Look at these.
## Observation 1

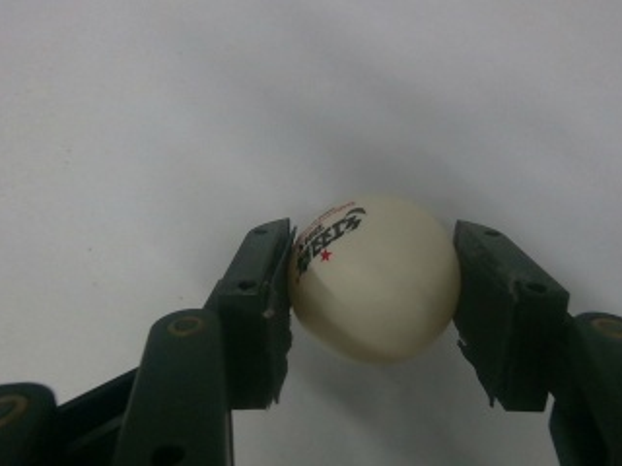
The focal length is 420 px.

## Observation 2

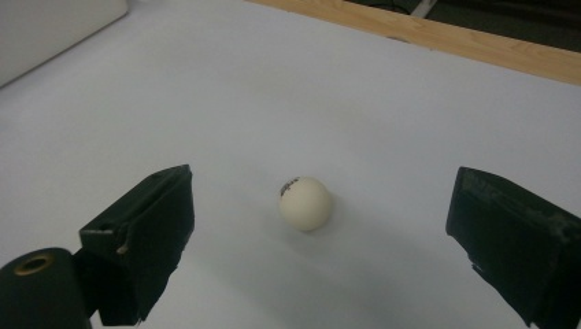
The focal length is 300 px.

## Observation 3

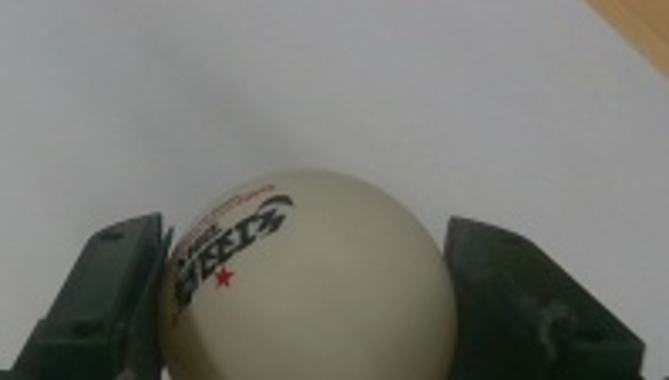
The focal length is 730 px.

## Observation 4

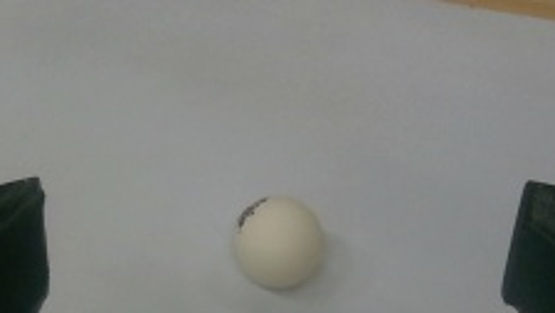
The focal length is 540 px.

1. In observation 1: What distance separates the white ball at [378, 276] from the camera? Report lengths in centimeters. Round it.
8
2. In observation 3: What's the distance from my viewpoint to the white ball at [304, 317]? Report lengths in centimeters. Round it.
8
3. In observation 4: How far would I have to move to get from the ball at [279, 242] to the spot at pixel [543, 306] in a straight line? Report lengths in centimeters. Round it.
14
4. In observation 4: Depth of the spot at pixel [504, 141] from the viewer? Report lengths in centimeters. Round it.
31
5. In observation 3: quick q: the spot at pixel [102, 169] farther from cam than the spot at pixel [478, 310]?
yes
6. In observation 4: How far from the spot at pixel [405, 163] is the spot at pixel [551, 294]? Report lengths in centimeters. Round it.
22
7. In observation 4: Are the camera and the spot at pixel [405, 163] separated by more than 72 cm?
no
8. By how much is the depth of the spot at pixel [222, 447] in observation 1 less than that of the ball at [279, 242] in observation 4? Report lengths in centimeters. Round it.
17
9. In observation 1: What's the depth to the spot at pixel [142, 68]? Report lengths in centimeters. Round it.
14
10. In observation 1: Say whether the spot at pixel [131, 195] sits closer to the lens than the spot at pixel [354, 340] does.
no
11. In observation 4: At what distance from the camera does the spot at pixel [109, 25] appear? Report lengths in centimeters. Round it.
41
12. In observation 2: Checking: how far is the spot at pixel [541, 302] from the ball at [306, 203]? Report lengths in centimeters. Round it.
15
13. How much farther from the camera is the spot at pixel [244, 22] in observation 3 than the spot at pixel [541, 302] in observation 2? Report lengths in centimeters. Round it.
25
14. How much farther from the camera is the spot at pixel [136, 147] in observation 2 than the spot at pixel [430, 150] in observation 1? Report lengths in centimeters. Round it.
16
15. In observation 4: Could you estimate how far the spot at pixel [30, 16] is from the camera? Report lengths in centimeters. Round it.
43
